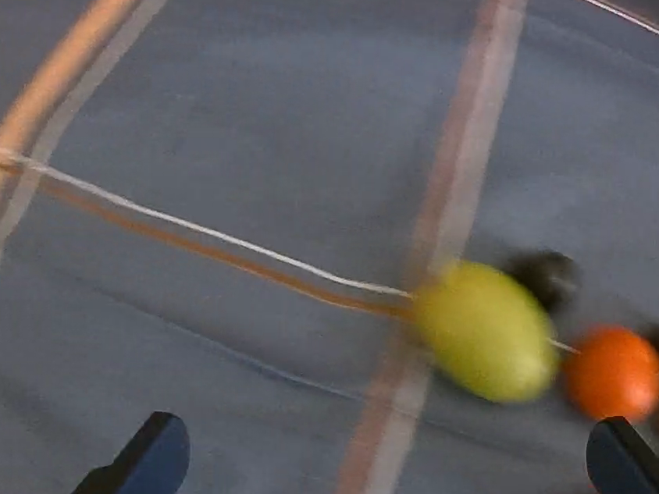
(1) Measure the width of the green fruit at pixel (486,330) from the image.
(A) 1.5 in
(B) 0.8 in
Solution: A
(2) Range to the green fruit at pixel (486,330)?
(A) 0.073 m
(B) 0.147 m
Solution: B
